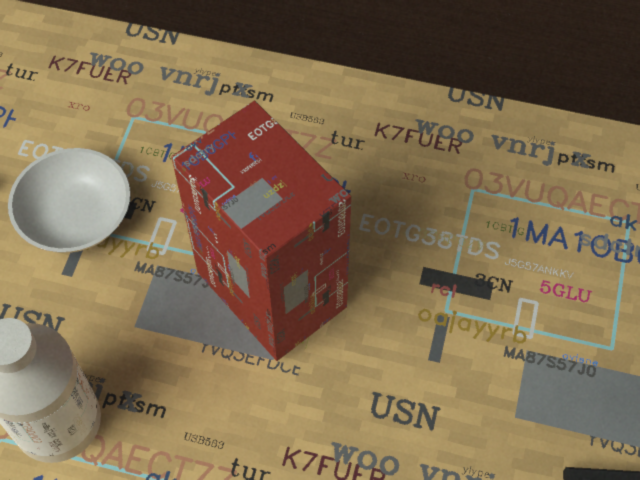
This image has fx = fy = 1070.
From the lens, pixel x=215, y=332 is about seven hundred eighty-four millimetres away.
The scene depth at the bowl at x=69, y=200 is eight hundred thirty-five millimetres.
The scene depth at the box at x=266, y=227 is six hundred forty-three millimetres.
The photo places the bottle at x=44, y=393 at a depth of six hundred fifty-three millimetres.
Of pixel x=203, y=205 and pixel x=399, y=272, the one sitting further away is pixel x=399, y=272.
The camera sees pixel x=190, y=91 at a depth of eight hundred ninety millimetres.
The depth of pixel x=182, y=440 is seven hundred forty-five millimetres.
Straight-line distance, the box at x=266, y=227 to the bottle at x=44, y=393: one hundred sixty-nine millimetres.
